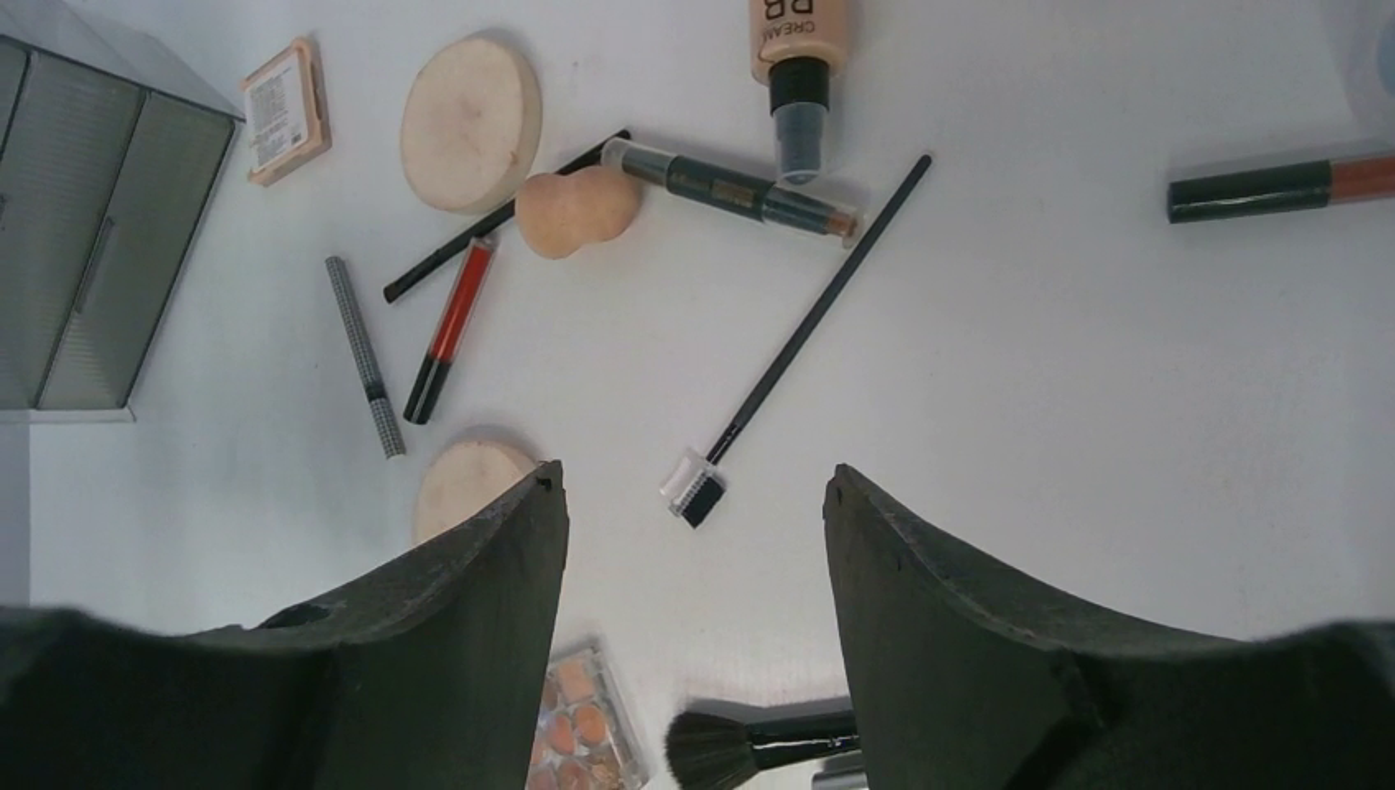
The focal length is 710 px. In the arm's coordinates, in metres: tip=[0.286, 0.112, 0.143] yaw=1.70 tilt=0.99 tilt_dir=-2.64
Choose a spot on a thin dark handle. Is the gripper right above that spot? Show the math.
Thin dark handle: at (792, 349)
Spot straight below the gripper: (871, 441)
Error right in the image ≈ -0.032 m
Error up in the image ≈ 0.036 m
Image right, in the arm's axes = (cos(yaw), sin(yaw)) = (cos(1.70), sin(1.70)) = (-0.129, 0.992)
Image up, in the arm's axes = (-sin(yaw), cos(yaw)) = (-0.992, -0.129)
Move = error right × image right + error up × image up = -0.032 × (-0.129, 0.992) + 0.036 × (-0.992, -0.129) = (-0.032, -0.036) m
Goal = tip + move = (0.286, 0.112) + (-0.032, -0.036) = (0.254, 0.076) m
Length of the move = √((-0.032)² + (-0.036)²) = 0.048 m
Lined up (within 0.02 m)? 0.048 ≥ 0.02, so no
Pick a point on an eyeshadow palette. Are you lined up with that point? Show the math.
Eyeshadow palette: at (583, 744)
Spot straight below the gripper: (871, 441)
Error right in the image ≈ -0.132 m
Error up in the image ≈ -0.145 m
Image right, in the arm's axes = (cos(yaw), sin(yaw)) = (cos(1.70), sin(1.70)) = (-0.129, 0.992)
Image up, in the arm's axes = (-sin(yaw), cos(yaw)) = (-0.992, -0.129)
Move = error right × image right + error up × image up = -0.132 × (-0.129, 0.992) + (-0.145) × (-0.992, -0.129) = (0.161, -0.112) m
Goal = tip + move = (0.286, 0.112) + (0.161, -0.112) = (0.447, 0.000) m
Length of the move = √(0.161² + (-0.112)²) = 0.196 m
Lined up (within 0.02 m)? 0.196 ≥ 0.02, so no
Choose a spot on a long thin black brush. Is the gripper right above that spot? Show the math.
Long thin black brush: at (695, 489)
Spot straight below the gripper: (871, 441)
Error right in the image ≈ -0.076 m
Error up in the image ≈ -0.022 m
Image right, in the arm's axes = (cos(yaw), sin(yaw)) = (cos(1.70), sin(1.70)) = (-0.129, 0.992)
Image up, in the arm's axes = (-sin(yaw), cos(yaw)) = (-0.992, -0.129)
Move = error right × image right + error up × image up = -0.076 × (-0.129, 0.992) + (-0.022) × (-0.992, -0.129) = (0.032, -0.073) m
Goal = tip + move = (0.286, 0.112) + (0.032, -0.073) = (0.318, 0.039) m
Length of the move = √(0.032² + (-0.073)²) = 0.080 m
Lined up (within 0.02 m)? 0.080 ≥ 0.02, so no
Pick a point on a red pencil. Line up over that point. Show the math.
Red pencil: at (438, 361)
Spot straight below the gripper: (871, 441)
Error right in the image ≈ -0.225 m
Error up in the image ≈ 0.034 m
Image right, in the arm's axes = (cos(yaw), sin(yaw)) = (cos(1.70), sin(1.70)) = (-0.129, 0.992)
Image up, in the arm's axes = (-sin(yaw), cos(yaw)) = (-0.992, -0.129)
Move = error right × image right + error up × image up = -0.225 × (-0.129, 0.992) + 0.034 × (-0.992, -0.129) = (-0.005, -0.228) m
Goal = tip + move = (0.286, 0.112) + (-0.005, -0.228) = (0.281, -0.116) m
Length of the move = √((-0.005)² + (-0.228)²) = 0.228 m
Lined up before moving (within 0.02 m)? 0.228 ≥ 0.02, so no
